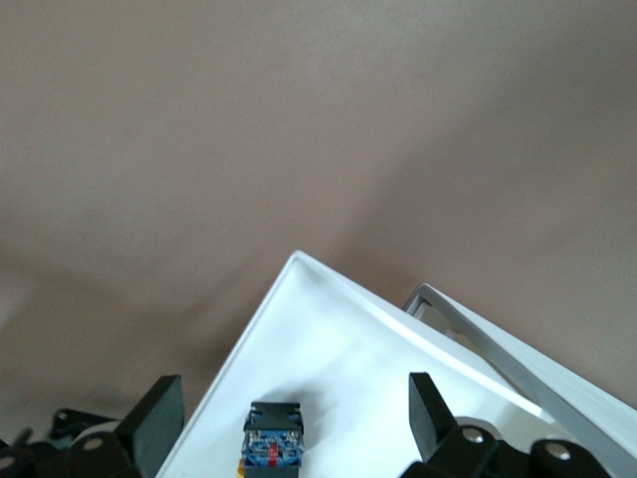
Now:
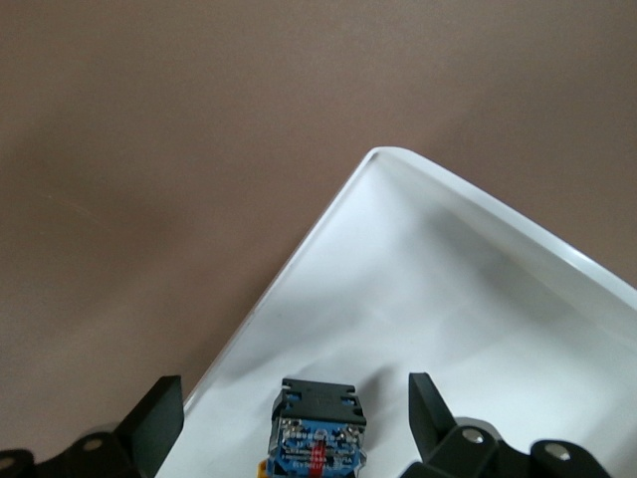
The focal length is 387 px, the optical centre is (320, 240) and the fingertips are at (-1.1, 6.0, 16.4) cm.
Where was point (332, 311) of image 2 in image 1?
[279, 356]
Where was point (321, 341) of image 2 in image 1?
[274, 376]
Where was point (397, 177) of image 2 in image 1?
[312, 271]
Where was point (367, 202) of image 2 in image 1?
[295, 286]
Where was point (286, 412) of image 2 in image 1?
[250, 426]
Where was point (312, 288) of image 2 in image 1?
[265, 341]
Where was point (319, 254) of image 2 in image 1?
[267, 322]
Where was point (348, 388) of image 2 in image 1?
[295, 405]
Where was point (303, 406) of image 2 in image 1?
[262, 421]
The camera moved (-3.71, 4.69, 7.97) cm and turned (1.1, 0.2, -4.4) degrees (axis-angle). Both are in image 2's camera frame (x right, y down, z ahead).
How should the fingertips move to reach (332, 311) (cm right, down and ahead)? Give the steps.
Match in image 1: (279, 356)
Lens distortion: small
Corrected for the turn = (279, 356) rotated by (-1.1, -0.2, 4.4) degrees = (268, 361)
Shift in x = 268 - 332 = -64 px
Pixels from centre = 268 - 320 = -52 px
Depth = (focal length · move right - pixels from centre · move ahead) / shift = (387 · (-3.71) - (-52) · 7.97) / (-64) = (-1435.77 - (-414.44)) / (-64) = -1021.33 / (-64) = 16.0 cm
Right of the camera = (x - centre x) · depth / focal length = (332 - 320) · 16.0 / 387 = 0.5 cm
Down from the camera = (y - centre y) · depth / focal length = (311 - 240) · 16.0 / 387 = 2.9 cm
From the fingertips = (right, down, depth) - fingertips = (0.5, 2.9, 16.0) - (-1.1, 6.0, 16.4) = (1.6, -3.1, -0.4) cm
Between the fingers? no
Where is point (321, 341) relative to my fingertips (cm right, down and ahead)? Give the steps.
Match in image 1: (274, 376)
Lens distortion: small
Corrected for the turn = (274, 376) rotated by (-1.1, -0.2, 4.4) degrees = (262, 380)
Shift in x = 262 - 321 = -59 px
Pixels from centre = 262 - 320 = -58 px
Depth = (focal length · move right - pixels from centre · move ahead) / shift = (387 · (-3.71) - (-58) · 7.97) / (-59) = (-1435.77 - (-462.26)) / (-59) = -973.51 / (-59) = 16.5 cm
Right of the camera = (x - centre x) · depth / focal length = (321 - 320) · 16.5 / 387 = 0.0 cm
Down from the camera = (y - centre y) · depth / focal length = (341 - 240) · 16.5 / 387 = 4.3 cm
From the fingertips = (right, down, depth) - fingertips = (0.0, 4.3, 16.5) - (-1.1, 6.0, 16.4) = (1.1, -1.7, 0.1) cm
Between the fingers? maybe
